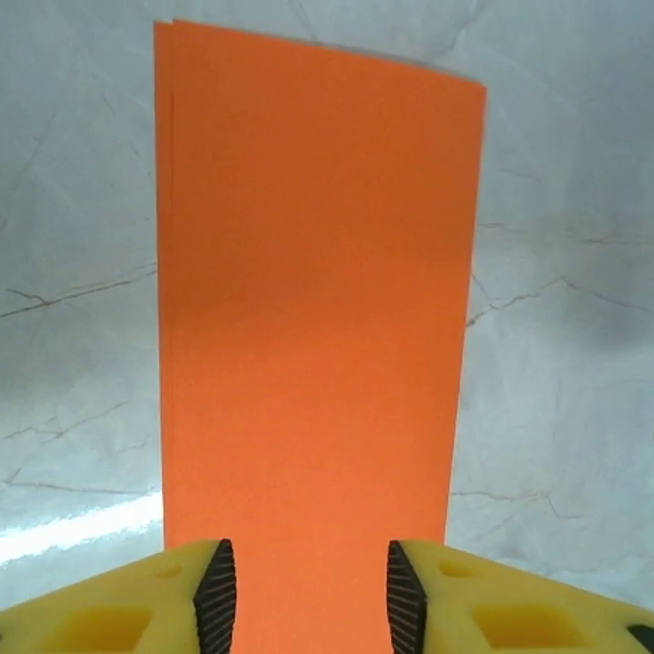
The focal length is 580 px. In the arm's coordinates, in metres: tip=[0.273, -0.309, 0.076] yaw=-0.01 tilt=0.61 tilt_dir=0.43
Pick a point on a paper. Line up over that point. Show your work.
Paper: at (314, 292)
Going straight down, the gripper lands at: (179, 454)
Gap right in the image ≈ 0.039 m
Gap up in the image ≈ 0.037 m
Image right, in the arm's axes = (cos(yaw), sin(yaw)) = (cos(-0.01), sin(-0.01)) = (1.000, -0.010)
Image up, in the arm's axes = (-sin(yaw), cos(yaw)) = (0.010, 1.000)
Move = gap right × image right + gap up × image up = 0.039 × (1.000, -0.010) + 0.037 × (0.010, 1.000) = (0.039, 0.037) m
Goal = tip + move = (0.273, -0.309) + (0.039, 0.037) = (0.312, -0.272) m
Length of the move = √(0.039² + 0.037²) = 0.054 m
Lined up to begin with (within 0.02 m)? 0.054 ≥ 0.02, so no
